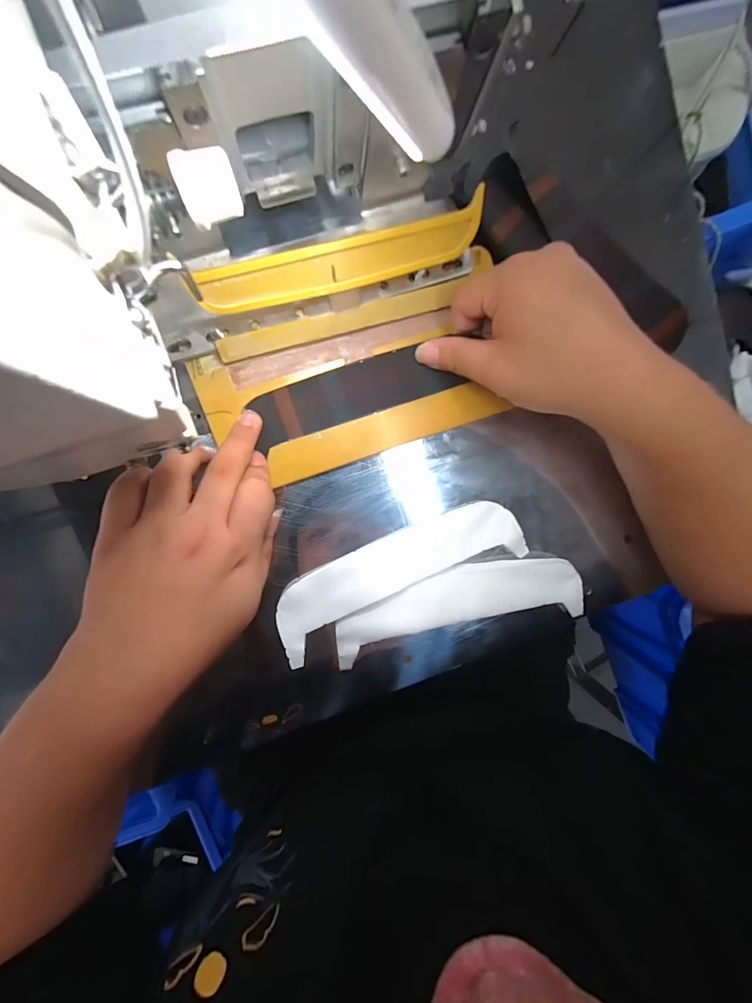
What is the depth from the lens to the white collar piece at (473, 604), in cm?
29.0
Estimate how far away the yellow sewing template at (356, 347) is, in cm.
26.4
